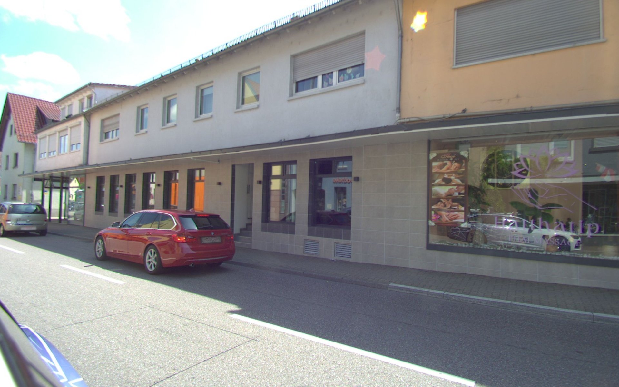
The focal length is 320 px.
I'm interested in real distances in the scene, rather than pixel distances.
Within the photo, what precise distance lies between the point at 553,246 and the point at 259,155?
7.99 meters

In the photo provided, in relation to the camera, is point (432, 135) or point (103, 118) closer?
point (432, 135)

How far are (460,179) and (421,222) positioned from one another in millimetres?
1233

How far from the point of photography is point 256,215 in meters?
10.5

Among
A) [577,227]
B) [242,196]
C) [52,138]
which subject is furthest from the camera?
[52,138]

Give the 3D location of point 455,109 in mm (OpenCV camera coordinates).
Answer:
(3326, -1768, 7091)

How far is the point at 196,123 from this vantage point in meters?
12.8

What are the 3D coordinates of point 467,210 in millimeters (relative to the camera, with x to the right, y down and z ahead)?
(3464, 373, 6824)

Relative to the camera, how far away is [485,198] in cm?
726

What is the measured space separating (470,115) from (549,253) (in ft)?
9.92

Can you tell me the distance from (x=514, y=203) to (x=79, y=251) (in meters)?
12.5

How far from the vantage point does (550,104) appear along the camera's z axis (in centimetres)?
609

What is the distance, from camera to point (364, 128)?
6.82 meters

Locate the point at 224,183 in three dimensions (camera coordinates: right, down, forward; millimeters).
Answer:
(-2891, -320, 11600)

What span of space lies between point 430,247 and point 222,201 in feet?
24.0

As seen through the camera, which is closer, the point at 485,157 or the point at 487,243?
the point at 487,243

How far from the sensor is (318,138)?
298 inches

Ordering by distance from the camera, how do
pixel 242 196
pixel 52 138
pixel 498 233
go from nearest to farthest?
pixel 498 233 < pixel 242 196 < pixel 52 138

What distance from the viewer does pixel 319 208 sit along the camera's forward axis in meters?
9.81

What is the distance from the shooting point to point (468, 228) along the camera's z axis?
7.25 meters

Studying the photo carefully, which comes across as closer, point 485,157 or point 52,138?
point 485,157

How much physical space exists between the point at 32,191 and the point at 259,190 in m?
29.9

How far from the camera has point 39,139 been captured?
25.4 m
